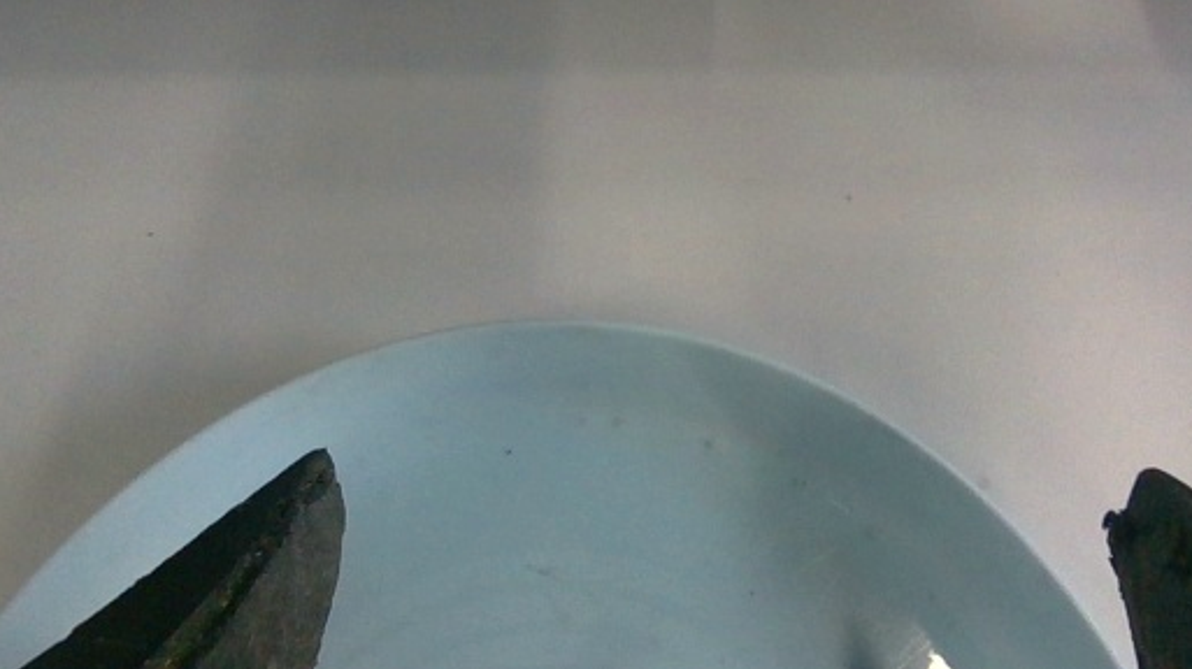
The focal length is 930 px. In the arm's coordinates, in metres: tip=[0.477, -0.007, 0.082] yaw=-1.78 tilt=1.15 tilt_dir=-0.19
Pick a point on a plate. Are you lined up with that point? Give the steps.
Plate: pixel (654, 537)
Going straight down, the gripper lands at: (714, 637)
Offset right in the image ≈ -0.010 m
Offset up in the image ≈ 0.016 m
Image right, in the arm's axes = (cos(yaw), sin(yaw)) = (cos(-1.78), sin(-1.78)) = (-0.208, -0.978)
Image up, in the arm's axes = (-sin(yaw), cos(yaw)) = (0.978, -0.208)
Move = offset right · image right + offset up · image up = -0.010 · (-0.208, -0.978) + 0.016 · (0.978, -0.208) = (0.018, 0.006) m
New position = tip + move = (0.477, -0.007) + (0.018, 0.006) = (0.495, -0.001) m
Distance to move = √(0.018² + 0.006²) = 0.019 m
Lined up (within 0.02 m)? 0.019 < 0.02, so yes
